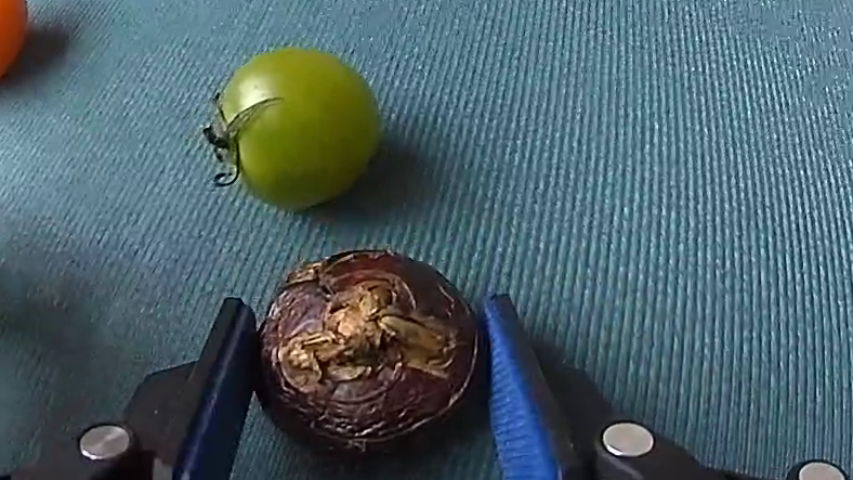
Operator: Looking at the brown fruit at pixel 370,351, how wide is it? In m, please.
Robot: 0.036 m or so.
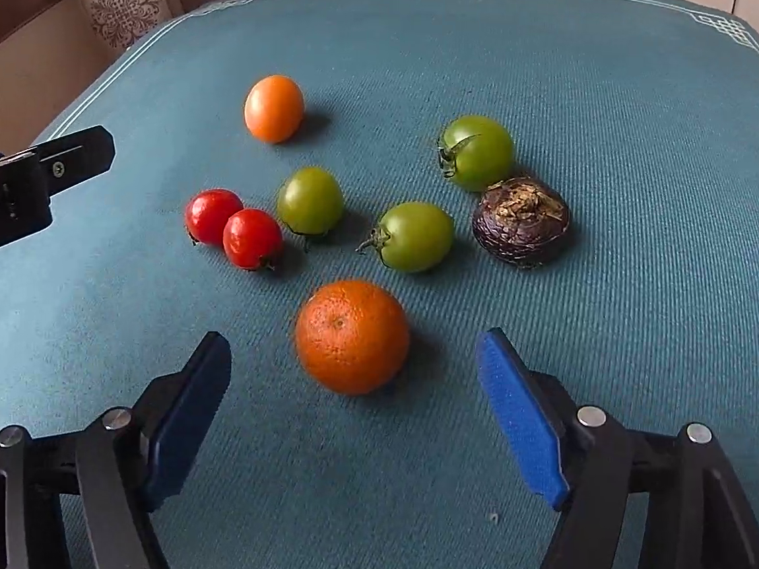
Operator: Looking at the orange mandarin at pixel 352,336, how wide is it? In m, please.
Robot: 0.038 m or so.
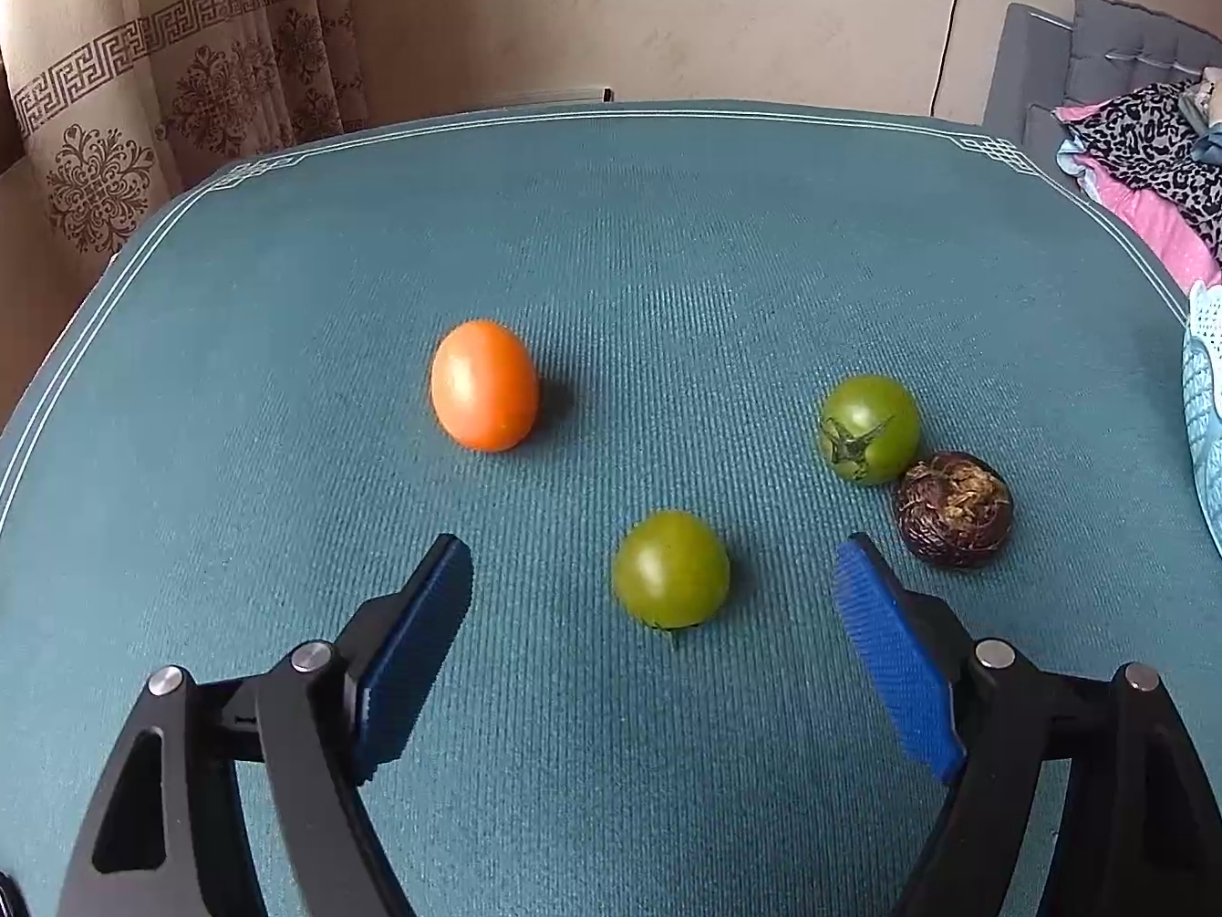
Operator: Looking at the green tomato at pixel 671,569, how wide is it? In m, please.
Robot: 0.030 m or so.
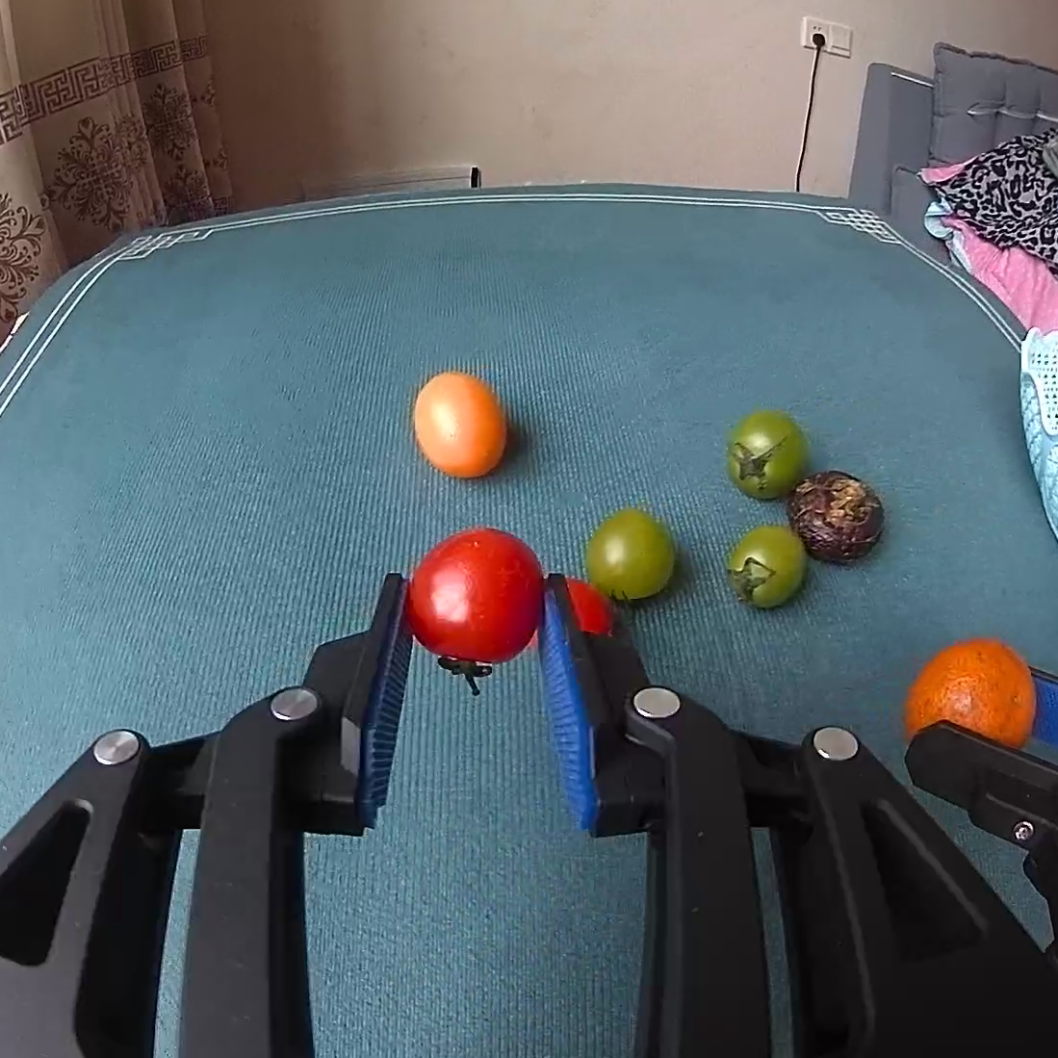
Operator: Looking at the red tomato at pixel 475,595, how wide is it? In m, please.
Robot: 0.026 m or so.
